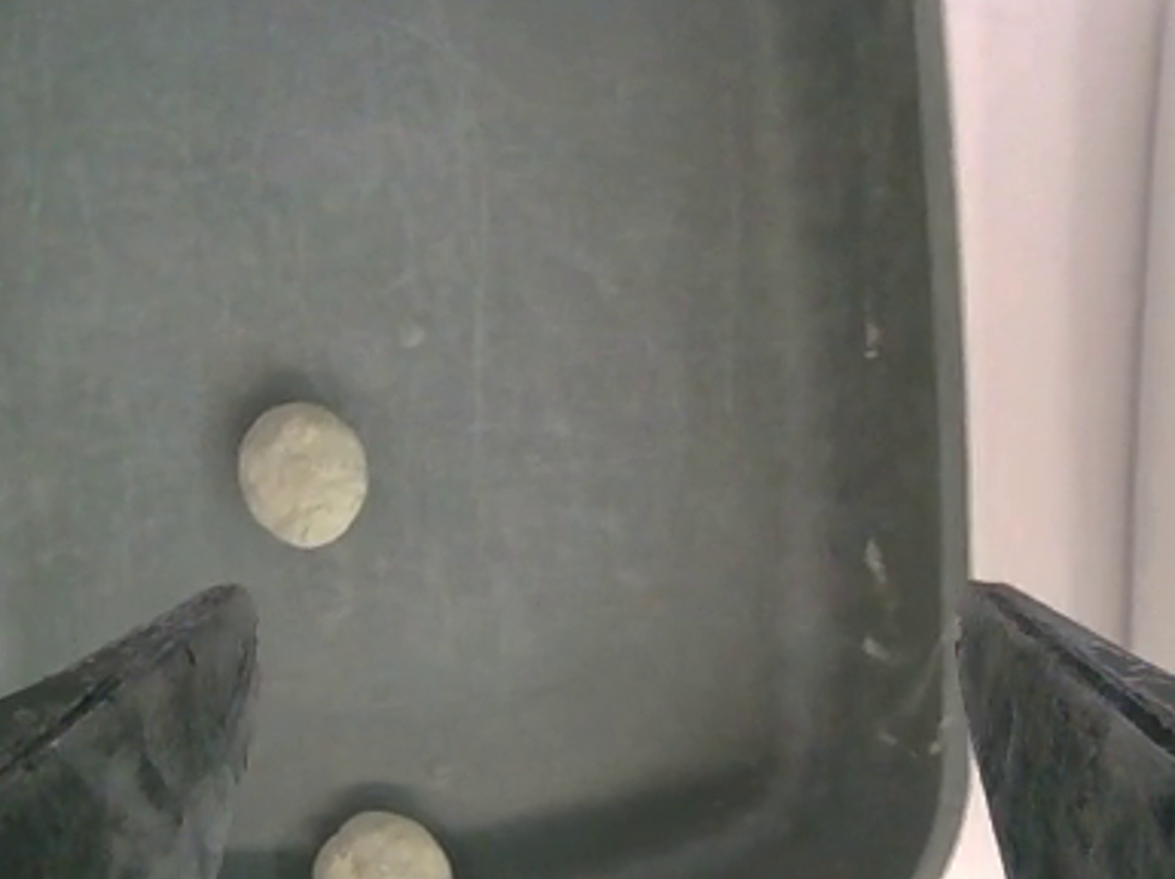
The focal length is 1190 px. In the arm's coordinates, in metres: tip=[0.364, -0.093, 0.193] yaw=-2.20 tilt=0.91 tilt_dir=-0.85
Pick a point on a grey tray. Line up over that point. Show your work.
Grey tray: pixel (468, 93)
Where the gripper would land: (435, 541)
Offset right in the picture: about 0.009 m
Offset up in the picture: about 0.120 m
Picture right, in the arm's axes = (cos(yaw), sin(yaw)) = (cos(-2.20), sin(-2.20)) = (-0.589, -0.808)
Picture up, in the arm's axes = (-sin(yaw), cos(yaw)) = (0.808, -0.589)
Move = offset right * picture right + offset up * picture up = 0.009 * (-0.589, -0.808) + 0.120 * (0.808, -0.589) = (0.092, -0.078) m
Target = tip + move = (0.364, -0.093) + (0.092, -0.078) = (0.456, -0.171) m
Length of the move = sqrt(0.092^2 + (-0.078)^2) = 0.121 m
Lined up before moving (within 0.02 m)? 0.121 >= 0.02, so no
